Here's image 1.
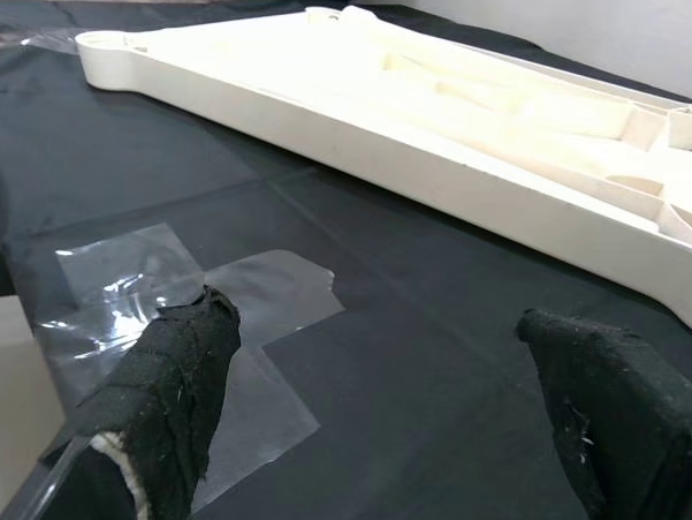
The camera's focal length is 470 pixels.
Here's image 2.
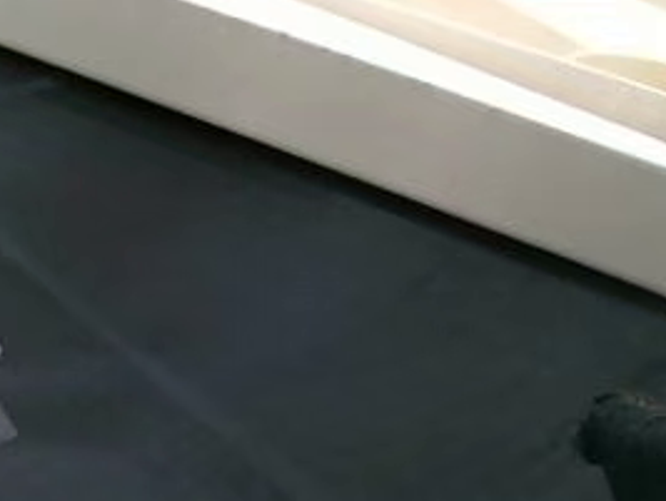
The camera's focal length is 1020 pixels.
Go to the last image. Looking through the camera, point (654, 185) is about 25.5 cm away.
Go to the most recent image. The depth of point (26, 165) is 25.0 cm.
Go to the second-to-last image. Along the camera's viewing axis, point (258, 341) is 18.2 cm out.
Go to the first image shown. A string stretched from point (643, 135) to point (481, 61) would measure 16.7 cm.
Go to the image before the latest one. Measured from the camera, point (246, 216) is 25.3 cm away.
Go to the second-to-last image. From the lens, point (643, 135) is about 39.0 cm away.
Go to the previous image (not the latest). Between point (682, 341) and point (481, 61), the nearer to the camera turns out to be point (682, 341).
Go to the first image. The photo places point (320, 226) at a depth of 25.3 cm.
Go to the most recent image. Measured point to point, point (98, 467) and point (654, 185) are 15.3 cm apart.
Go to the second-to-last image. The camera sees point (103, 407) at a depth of 6.1 cm.
